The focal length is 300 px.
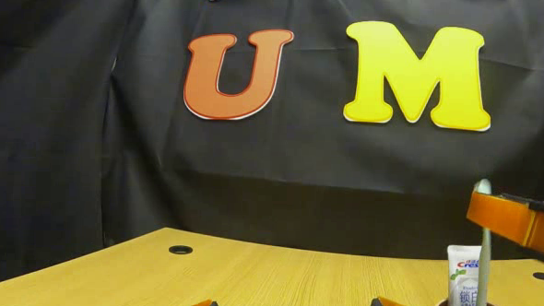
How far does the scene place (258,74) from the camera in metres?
0.710

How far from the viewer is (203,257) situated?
0.525 meters

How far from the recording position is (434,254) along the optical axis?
0.568 metres

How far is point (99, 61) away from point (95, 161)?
0.312 metres

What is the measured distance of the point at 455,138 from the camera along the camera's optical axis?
1.832 ft

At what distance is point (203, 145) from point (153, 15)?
1.624 ft

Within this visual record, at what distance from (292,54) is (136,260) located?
2.038 ft

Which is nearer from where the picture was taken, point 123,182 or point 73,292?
point 73,292

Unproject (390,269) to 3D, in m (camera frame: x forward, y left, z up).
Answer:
(0.509, -0.235, -0.260)

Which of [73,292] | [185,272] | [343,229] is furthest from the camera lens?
[343,229]

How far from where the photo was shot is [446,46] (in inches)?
22.62

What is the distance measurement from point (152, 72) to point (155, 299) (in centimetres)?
64.2

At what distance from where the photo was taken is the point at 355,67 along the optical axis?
64.1cm

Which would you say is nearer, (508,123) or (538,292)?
(538,292)

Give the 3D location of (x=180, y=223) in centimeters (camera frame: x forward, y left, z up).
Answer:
(73.2, 24.6, -20.5)

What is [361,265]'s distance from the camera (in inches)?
20.89

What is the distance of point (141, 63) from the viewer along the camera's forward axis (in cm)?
73.1

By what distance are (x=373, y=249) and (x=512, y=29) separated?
76.5cm

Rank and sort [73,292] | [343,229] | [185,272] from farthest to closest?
[343,229]
[185,272]
[73,292]

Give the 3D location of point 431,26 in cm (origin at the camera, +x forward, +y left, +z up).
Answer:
(59.0, -37.7, 37.1)

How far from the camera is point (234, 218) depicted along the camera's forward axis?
69.3 centimetres

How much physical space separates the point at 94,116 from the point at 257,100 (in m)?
0.442

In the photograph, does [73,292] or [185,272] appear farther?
[185,272]
